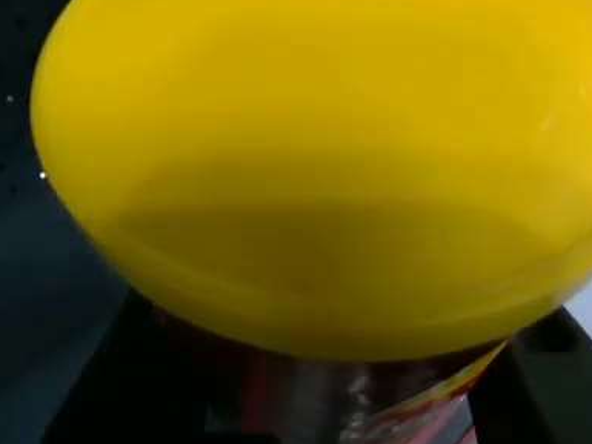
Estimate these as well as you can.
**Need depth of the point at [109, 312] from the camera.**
34.2cm

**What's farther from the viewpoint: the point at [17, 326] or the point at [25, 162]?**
the point at [25, 162]

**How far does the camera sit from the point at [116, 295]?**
35.1cm

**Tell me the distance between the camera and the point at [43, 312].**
34.1cm

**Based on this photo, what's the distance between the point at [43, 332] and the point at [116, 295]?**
5.1cm

